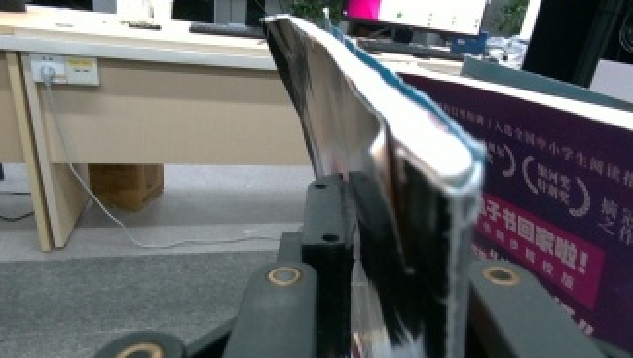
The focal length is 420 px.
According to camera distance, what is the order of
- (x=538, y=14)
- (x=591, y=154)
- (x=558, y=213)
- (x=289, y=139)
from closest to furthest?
(x=591, y=154)
(x=558, y=213)
(x=538, y=14)
(x=289, y=139)

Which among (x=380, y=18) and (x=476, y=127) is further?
(x=380, y=18)

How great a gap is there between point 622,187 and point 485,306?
73mm

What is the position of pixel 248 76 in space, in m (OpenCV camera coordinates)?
(-0.219, -0.332, 1.382)

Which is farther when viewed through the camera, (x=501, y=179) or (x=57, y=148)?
(x=57, y=148)

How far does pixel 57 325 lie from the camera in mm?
1189

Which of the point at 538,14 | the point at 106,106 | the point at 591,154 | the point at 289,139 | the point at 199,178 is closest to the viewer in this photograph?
the point at 591,154

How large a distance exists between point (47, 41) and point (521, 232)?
54.57 inches

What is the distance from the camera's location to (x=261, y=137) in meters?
1.490

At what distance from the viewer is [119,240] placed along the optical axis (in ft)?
5.178

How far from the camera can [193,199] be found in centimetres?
193.2

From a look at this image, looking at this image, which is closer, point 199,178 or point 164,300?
point 164,300

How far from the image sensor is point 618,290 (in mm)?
117

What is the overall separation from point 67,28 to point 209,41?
0.406 m

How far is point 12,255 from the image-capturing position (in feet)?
4.681

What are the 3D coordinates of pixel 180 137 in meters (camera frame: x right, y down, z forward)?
(-0.452, -0.140, 1.426)

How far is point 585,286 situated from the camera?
131 millimetres

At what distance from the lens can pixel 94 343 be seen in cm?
115.0

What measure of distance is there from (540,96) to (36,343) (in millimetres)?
1362

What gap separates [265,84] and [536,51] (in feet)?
2.815

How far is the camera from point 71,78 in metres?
1.263

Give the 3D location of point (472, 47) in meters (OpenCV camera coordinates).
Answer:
(0.709, -0.596, 1.885)
